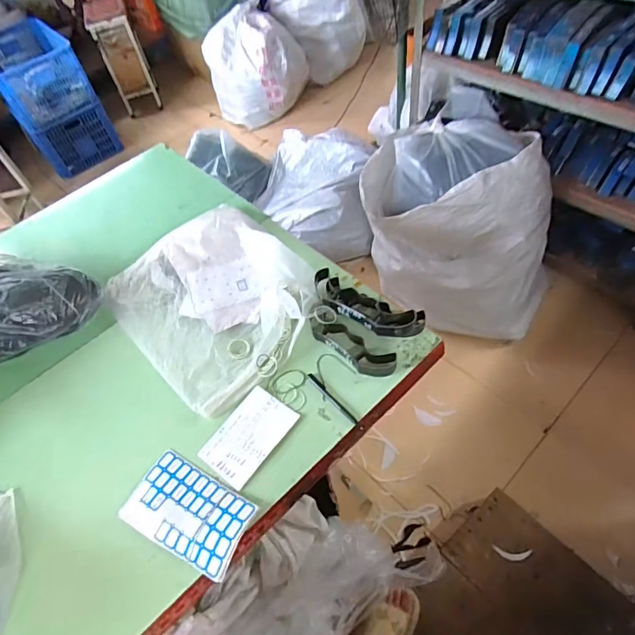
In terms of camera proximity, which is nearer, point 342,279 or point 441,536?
point 342,279

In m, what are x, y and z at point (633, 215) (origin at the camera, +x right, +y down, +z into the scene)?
(0.947, -0.306, 1.346)

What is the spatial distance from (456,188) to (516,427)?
80.2cm

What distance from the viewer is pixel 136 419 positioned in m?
0.817

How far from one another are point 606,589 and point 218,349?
107.6 centimetres

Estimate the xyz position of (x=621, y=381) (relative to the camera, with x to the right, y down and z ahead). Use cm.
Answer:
(99.6, 21.0, 147.3)

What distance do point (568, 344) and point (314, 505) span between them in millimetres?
1169

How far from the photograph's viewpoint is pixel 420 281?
1591mm

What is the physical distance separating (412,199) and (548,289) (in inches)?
25.00

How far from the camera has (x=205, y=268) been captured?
0.971m

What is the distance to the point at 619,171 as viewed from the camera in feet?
4.368

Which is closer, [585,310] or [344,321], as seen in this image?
[344,321]

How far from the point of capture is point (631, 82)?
1.129 meters

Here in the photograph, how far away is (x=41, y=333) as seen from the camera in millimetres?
870

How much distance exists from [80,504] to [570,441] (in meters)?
1.377

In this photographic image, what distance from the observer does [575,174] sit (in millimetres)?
1417

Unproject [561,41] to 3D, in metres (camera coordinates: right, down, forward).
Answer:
(0.633, -0.716, 1.168)

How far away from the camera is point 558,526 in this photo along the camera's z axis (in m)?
1.331

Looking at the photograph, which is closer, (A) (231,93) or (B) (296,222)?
(B) (296,222)

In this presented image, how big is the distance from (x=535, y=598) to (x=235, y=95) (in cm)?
249.9

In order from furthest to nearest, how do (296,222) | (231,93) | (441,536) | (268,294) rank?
(231,93) → (296,222) → (441,536) → (268,294)

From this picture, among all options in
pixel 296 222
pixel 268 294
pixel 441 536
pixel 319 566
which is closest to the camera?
pixel 319 566

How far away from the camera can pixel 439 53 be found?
1.397 m
